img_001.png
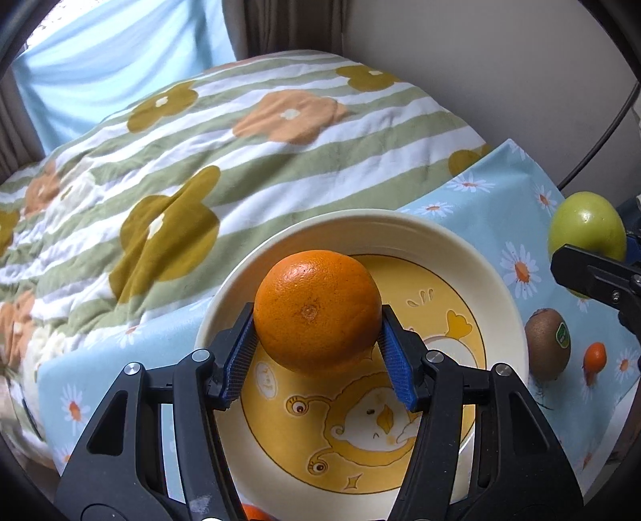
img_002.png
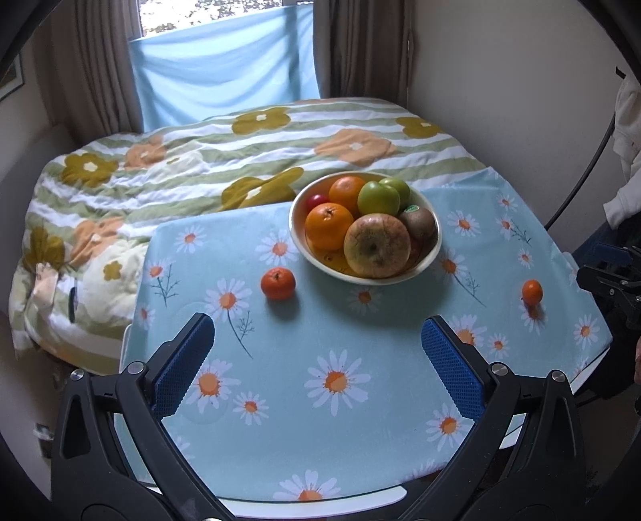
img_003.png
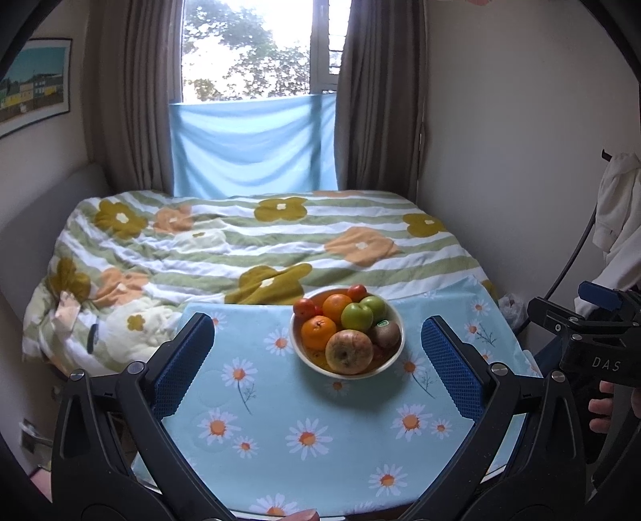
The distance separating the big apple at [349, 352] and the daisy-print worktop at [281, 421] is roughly 5.9 inches.
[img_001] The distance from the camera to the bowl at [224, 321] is 4.8 inches.
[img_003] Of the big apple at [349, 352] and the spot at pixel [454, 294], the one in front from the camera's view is the big apple at [349, 352].
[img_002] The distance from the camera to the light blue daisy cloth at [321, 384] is 8.5 inches.
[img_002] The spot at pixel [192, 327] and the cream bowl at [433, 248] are 10.7 inches apart.
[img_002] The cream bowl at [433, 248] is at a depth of 11.0 inches.
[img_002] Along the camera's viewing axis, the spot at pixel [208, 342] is 3.9 inches out.
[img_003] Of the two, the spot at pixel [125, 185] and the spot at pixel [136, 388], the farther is the spot at pixel [125, 185].
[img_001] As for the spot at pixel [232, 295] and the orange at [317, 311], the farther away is the spot at pixel [232, 295].
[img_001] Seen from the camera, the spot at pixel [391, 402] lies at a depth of 4.8 inches.
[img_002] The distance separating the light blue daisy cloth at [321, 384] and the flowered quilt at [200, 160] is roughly 34.3 inches.
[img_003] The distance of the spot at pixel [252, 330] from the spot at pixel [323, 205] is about 35.5 inches.
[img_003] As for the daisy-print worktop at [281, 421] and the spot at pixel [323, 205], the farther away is the spot at pixel [323, 205].
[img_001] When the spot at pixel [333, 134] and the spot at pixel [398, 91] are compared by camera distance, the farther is the spot at pixel [398, 91].
